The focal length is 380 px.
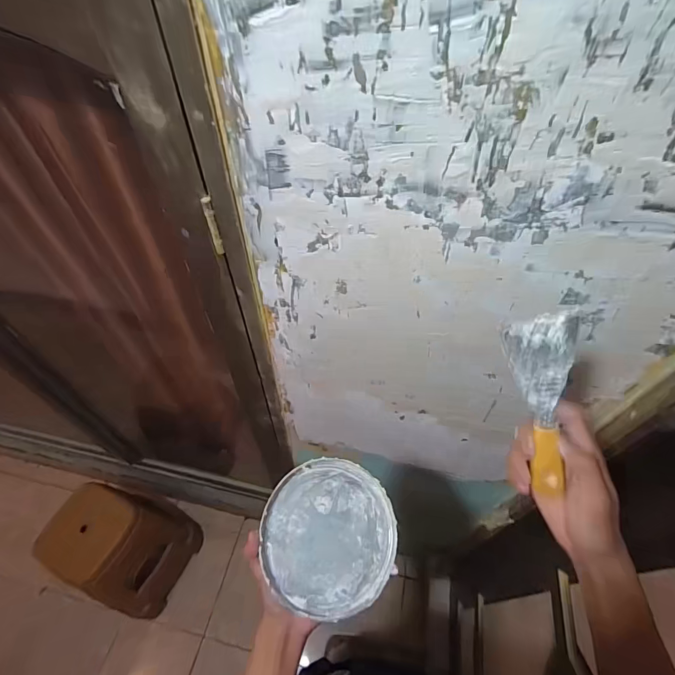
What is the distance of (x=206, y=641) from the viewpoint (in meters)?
1.534

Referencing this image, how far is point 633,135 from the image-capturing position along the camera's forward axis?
12.40 inches

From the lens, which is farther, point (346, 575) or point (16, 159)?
point (16, 159)

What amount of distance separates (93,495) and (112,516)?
111mm

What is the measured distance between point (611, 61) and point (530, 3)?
75mm

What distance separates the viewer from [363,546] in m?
0.423

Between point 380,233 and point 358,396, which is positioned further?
point 358,396

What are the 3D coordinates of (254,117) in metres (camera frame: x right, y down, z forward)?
(-0.082, -0.216, 0.375)

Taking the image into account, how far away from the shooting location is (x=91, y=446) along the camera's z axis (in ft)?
5.055

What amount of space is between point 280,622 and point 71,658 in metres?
1.691

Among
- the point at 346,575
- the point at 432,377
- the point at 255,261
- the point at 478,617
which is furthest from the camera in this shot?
the point at 478,617

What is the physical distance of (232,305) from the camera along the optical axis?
629 millimetres

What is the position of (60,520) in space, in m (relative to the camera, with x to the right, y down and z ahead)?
(-0.905, 0.598, 1.245)

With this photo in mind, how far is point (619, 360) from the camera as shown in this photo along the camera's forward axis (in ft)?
1.686

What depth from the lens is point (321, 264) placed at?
50.0cm

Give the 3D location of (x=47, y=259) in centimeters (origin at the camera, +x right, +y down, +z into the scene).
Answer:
(-76.8, -20.6, 100.9)

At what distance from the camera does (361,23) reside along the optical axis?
0.299m

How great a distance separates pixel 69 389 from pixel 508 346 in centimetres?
148.9

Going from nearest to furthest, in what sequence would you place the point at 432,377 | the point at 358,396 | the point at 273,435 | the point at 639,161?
1. the point at 639,161
2. the point at 432,377
3. the point at 358,396
4. the point at 273,435

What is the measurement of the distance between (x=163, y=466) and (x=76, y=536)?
1.548 ft

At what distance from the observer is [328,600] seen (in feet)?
1.286

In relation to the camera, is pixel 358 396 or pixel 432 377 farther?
pixel 358 396

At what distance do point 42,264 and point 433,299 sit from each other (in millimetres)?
1045
